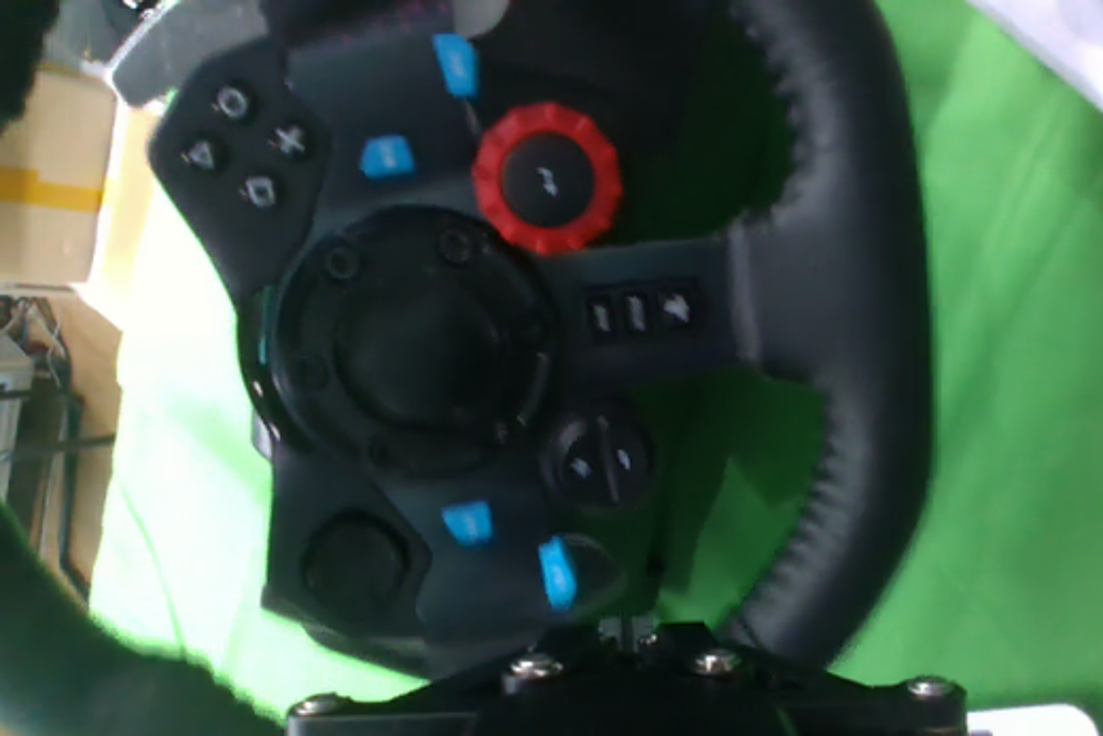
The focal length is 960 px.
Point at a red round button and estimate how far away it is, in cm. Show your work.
Location: (539, 124)
Edge pixels: (500, 121), (597, 238)
Size in pixels = √((597 − 500)² + (238 − 121)²) = 152 px
True size ≈ 3.6 cm
Depth = focal length × true size / size in pixels = 960 × 3.6 / 152 = 22.7 cm
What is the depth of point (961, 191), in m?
0.32
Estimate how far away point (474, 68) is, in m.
0.23
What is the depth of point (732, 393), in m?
0.37
